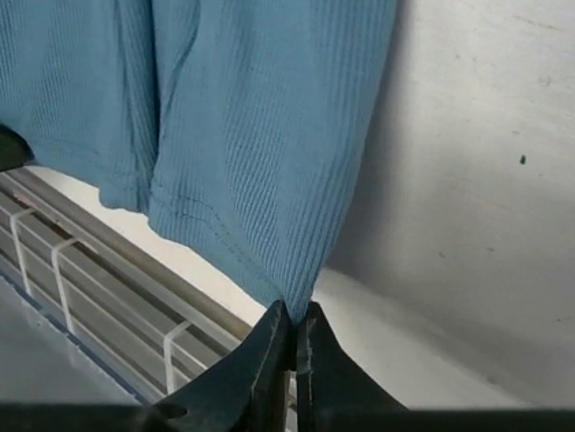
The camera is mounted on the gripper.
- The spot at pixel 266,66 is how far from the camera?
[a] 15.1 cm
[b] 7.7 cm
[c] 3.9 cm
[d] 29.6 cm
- a
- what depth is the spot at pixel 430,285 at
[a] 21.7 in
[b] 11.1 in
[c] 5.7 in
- c
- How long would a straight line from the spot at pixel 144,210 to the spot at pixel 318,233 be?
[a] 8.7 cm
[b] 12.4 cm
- a
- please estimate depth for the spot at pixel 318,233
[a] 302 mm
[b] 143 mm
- b
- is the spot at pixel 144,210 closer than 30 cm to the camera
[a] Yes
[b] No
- a
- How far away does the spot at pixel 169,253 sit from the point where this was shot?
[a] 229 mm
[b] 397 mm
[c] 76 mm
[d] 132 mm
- a
